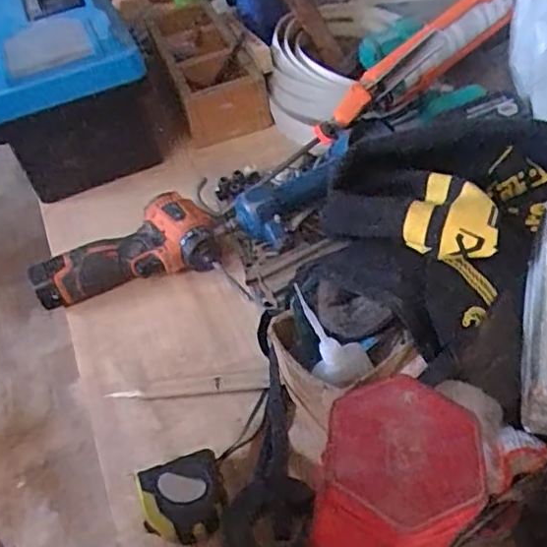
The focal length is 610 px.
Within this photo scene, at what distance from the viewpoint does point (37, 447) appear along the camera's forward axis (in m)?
1.75

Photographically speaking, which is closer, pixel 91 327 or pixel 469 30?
pixel 91 327

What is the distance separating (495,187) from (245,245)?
277 millimetres

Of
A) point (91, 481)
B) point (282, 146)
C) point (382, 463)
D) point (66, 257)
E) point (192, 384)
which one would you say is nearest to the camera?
point (382, 463)

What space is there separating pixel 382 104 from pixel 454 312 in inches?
13.94

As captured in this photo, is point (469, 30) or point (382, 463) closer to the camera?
point (382, 463)

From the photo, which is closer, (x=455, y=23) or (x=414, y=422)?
(x=414, y=422)

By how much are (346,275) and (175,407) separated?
221 mm

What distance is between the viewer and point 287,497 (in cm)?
49.2

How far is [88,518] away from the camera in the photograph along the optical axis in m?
1.65

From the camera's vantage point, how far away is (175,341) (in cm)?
63.4

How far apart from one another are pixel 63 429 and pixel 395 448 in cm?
160.1

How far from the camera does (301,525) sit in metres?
0.47

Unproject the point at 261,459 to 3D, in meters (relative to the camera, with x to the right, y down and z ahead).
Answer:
(-0.011, 0.161, 0.527)

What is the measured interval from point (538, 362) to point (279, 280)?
276 millimetres

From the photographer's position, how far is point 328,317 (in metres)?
0.49

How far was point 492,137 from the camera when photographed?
1.676 feet

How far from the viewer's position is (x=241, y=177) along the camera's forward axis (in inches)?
31.32

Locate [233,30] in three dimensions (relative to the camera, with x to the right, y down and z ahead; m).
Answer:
(-0.066, -0.403, 1.011)

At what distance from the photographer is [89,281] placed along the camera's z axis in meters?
0.69

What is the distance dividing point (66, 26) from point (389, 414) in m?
0.63

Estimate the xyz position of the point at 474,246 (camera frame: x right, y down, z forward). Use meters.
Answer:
(0.147, -0.020, 0.446)

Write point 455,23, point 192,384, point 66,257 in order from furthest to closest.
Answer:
point 455,23 → point 66,257 → point 192,384
